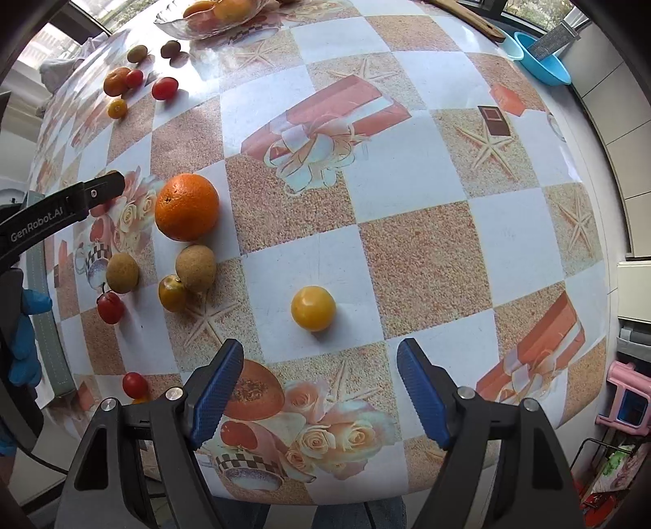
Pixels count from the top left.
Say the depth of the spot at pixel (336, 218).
Approximately 12.9 cm.
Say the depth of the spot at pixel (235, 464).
Approximately 13.0 cm.
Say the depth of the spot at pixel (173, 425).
Approximately 5.5 cm.
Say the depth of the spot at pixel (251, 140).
Approximately 13.5 cm.
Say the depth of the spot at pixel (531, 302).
Approximately 11.0 cm.
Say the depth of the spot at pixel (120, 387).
Approximately 15.1 cm.
